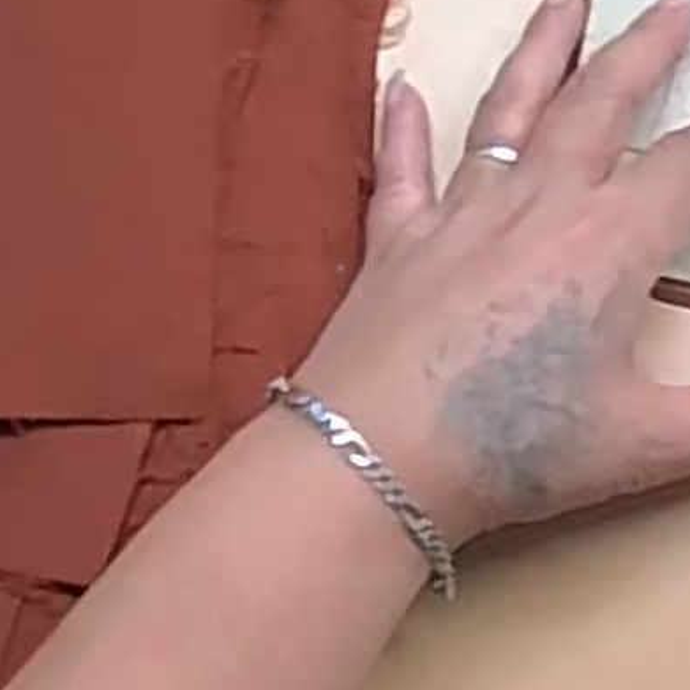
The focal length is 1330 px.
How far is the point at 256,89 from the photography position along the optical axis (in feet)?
1.11

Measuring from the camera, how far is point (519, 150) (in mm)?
313

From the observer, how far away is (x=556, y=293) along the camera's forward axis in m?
0.28

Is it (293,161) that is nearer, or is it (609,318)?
(609,318)

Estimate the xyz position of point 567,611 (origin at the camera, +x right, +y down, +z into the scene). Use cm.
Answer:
(4.9, 5.9, 29.9)

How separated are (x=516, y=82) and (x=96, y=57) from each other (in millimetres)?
103

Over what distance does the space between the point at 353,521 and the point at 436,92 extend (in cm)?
12.8

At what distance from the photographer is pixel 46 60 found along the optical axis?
32.8 cm

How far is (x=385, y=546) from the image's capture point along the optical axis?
0.869 feet

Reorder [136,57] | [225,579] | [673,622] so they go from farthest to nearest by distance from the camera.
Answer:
[136,57] → [673,622] → [225,579]

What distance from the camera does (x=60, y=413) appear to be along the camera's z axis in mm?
313

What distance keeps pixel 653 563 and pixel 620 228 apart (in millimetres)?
77

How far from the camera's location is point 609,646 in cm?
29.7

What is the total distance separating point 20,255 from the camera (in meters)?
0.32

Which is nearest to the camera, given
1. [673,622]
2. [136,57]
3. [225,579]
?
[225,579]

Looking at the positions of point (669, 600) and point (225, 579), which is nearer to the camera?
point (225, 579)

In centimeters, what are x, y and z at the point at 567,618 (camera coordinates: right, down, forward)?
(4.9, 6.0, 29.9)

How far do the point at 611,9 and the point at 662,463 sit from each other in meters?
0.13

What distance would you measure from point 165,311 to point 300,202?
43 millimetres

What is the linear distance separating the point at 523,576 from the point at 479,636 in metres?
0.02

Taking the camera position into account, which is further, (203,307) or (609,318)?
(203,307)

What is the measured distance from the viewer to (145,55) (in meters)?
0.33

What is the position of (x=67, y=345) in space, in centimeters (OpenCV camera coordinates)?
(-6.3, -0.1, 31.6)
